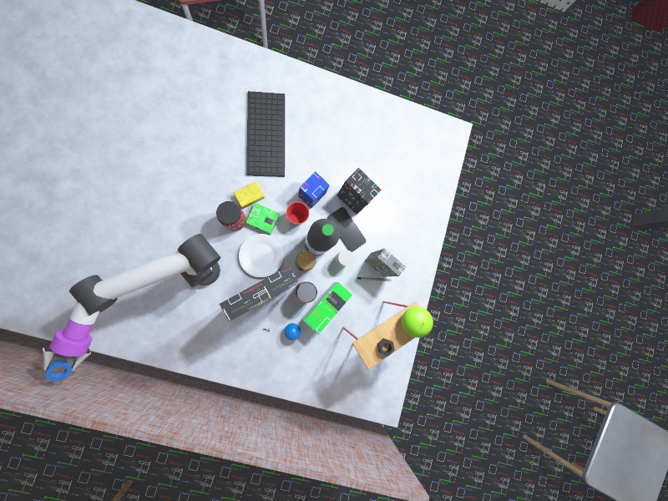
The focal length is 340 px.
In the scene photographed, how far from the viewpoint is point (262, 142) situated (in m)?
1.167

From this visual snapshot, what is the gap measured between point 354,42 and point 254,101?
1.399 meters

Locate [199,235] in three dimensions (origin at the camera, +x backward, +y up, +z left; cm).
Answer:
(-86.0, 3.9, 34.2)

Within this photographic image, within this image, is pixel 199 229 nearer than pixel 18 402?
No

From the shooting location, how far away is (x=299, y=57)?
2147 mm

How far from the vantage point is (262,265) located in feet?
3.744

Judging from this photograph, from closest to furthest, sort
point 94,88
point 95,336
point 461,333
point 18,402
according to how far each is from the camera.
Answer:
point 18,402
point 95,336
point 94,88
point 461,333

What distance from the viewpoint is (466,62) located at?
2.315 metres

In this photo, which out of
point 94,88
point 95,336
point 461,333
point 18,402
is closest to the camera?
point 18,402

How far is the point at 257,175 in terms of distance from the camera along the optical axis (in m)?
1.164

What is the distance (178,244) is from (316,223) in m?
0.500

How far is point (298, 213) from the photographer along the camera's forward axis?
1175mm

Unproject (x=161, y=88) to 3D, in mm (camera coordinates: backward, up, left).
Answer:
(-1151, 552, 589)

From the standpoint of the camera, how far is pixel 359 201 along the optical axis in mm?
1078

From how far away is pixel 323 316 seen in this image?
1.064 metres

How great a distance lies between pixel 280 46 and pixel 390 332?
2011mm

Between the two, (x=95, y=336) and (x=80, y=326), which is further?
(x=95, y=336)

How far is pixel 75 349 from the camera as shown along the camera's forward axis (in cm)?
84.9

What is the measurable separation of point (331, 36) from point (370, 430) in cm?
226.8

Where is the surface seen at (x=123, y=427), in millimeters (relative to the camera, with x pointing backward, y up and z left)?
(-797, -420, 499)

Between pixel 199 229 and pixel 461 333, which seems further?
pixel 461 333

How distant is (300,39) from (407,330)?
2065 millimetres

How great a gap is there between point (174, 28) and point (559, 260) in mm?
2495
